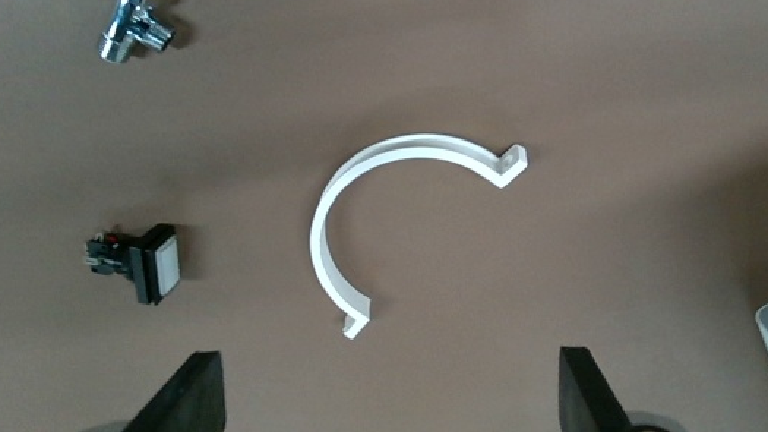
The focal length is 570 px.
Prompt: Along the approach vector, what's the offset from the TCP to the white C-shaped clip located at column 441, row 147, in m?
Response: Approx. 0.23 m.

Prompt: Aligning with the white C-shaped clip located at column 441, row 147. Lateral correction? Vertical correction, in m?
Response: 0.02 m right / 0.04 m up.

